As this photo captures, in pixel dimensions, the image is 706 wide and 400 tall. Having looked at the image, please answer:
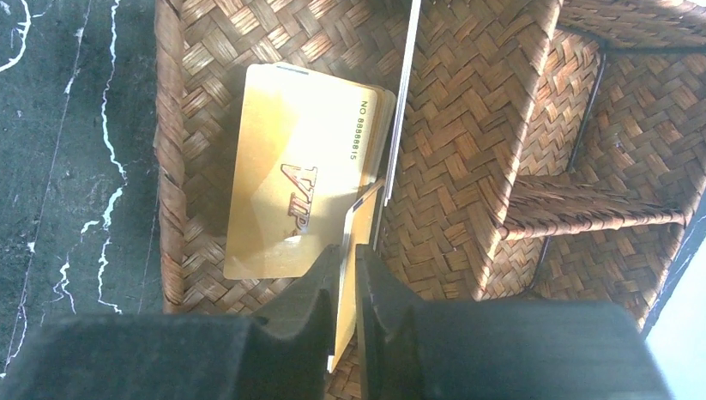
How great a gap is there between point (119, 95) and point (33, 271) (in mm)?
78

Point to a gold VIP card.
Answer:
(296,174)

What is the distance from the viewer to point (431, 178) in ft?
0.542

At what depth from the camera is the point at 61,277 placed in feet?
0.488

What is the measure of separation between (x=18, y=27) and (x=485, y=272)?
18.0 centimetres

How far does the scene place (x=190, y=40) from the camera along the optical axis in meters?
0.141

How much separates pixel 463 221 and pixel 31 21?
0.544ft

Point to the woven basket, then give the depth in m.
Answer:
(450,123), 0.157 m

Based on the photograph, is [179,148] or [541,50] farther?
[541,50]

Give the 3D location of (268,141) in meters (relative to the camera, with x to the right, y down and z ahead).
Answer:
(-0.032, -0.023, 0.143)

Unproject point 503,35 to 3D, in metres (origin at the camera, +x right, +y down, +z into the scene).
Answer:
(0.053, -0.058, 0.131)

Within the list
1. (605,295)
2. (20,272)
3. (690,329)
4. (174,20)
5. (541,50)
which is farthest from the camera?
(690,329)

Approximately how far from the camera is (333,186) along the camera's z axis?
6.31 inches

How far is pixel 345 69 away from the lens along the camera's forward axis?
0.172 metres

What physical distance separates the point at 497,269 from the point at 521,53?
183 millimetres

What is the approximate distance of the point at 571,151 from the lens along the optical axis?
0.262 meters

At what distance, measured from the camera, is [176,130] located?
7.9 cm

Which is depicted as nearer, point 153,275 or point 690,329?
point 153,275

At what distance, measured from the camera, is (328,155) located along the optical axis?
155mm
